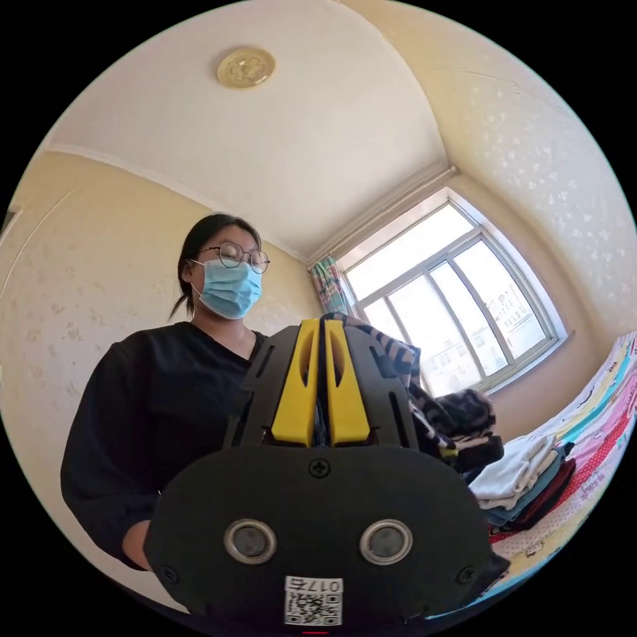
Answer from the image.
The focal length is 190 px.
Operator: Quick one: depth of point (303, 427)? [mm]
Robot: About 61 millimeters.
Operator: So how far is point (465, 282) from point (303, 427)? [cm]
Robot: Roughly 179.7 centimeters in a straight line.
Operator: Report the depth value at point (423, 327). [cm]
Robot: Roughly 146.3 centimeters.
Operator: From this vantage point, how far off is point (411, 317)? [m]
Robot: Maybe 1.555 meters.
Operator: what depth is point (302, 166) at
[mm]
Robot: It's about 1192 millimeters away.
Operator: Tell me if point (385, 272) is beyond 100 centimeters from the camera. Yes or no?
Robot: yes
